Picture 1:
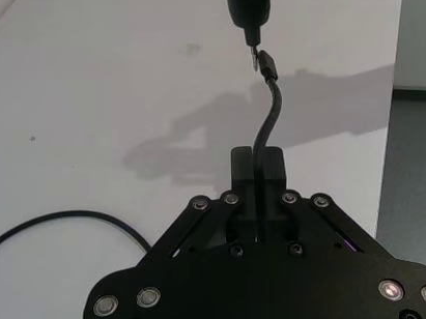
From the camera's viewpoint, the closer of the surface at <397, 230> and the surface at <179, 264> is the surface at <179, 264>.
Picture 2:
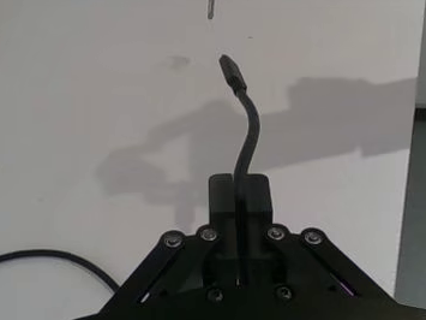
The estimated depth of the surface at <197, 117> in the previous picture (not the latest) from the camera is 386mm.
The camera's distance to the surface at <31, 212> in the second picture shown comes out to 377mm.
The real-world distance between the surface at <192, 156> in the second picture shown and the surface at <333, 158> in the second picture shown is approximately 108mm.
